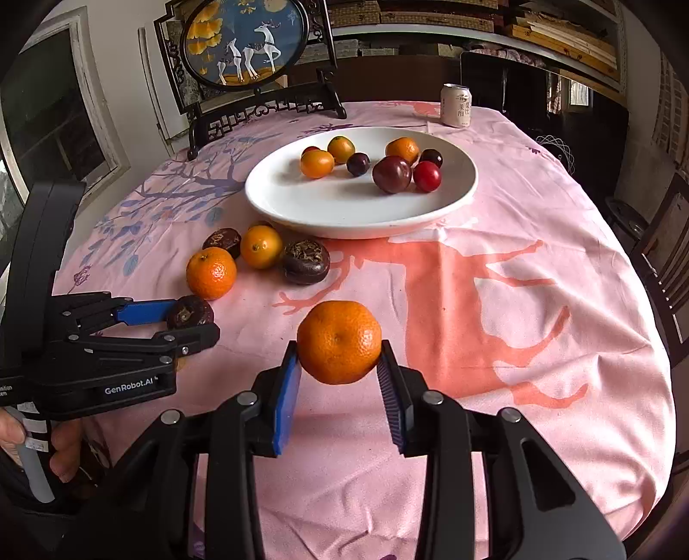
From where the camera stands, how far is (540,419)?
0.10 metres

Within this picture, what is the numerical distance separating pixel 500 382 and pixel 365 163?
25.3 cm

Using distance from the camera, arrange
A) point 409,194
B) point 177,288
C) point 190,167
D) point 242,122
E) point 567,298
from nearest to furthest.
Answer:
point 567,298 < point 177,288 < point 409,194 < point 190,167 < point 242,122

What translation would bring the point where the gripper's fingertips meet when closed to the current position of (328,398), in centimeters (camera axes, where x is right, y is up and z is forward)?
(-0.8, -3.0, 1.1)

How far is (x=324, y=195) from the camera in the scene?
0.896ft

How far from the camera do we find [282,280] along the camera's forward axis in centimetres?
20.8

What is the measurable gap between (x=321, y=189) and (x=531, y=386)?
267 mm

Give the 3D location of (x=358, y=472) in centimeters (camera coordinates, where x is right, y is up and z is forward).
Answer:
(0.8, -9.3, 10.5)

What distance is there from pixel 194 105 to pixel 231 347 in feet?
2.07

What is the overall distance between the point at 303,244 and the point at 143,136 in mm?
1523

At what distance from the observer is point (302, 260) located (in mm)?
189

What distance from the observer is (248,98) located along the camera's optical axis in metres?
0.50

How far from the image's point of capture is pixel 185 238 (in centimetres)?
27.2

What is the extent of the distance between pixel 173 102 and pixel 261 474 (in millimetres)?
1735

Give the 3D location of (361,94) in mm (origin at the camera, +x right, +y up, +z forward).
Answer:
(100, 880, 1020)

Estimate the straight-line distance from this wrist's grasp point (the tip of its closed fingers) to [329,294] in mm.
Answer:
69

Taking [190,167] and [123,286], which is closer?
[123,286]

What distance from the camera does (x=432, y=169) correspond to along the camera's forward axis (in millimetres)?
239

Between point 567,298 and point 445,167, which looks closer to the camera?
point 567,298

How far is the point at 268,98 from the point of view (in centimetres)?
50.8

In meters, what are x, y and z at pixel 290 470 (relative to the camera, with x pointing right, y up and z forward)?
(-0.025, -0.096, 0.107)

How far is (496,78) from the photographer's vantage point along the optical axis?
83.49 inches

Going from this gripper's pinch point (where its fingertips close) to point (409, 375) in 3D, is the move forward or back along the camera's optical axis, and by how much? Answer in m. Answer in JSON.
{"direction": "back", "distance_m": 0.040}

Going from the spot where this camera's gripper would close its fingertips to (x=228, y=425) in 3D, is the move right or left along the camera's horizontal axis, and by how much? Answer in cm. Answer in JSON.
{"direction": "left", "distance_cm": 3.3}

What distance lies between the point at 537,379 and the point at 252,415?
0.492 ft

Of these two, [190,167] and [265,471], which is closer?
[265,471]

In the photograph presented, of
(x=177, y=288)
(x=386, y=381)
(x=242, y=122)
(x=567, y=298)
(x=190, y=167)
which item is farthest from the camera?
(x=242, y=122)
